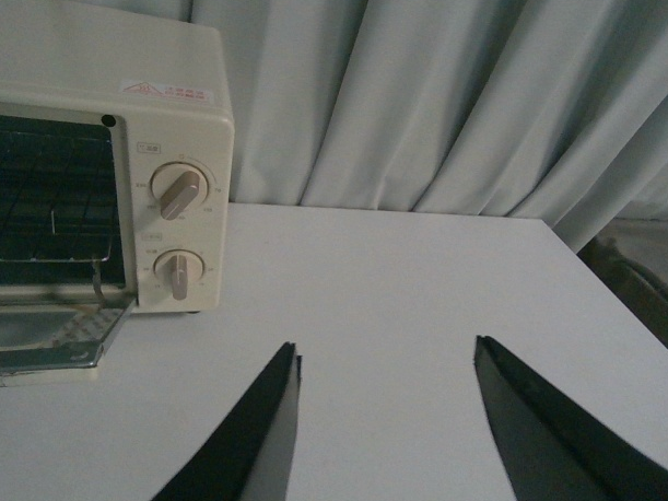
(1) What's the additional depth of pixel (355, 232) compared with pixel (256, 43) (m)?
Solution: 0.161 m
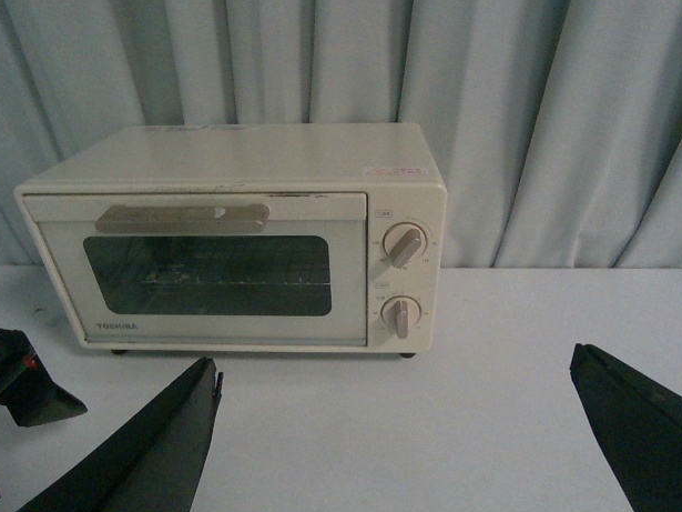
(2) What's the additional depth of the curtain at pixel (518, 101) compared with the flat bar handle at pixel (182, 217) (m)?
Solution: 0.161 m
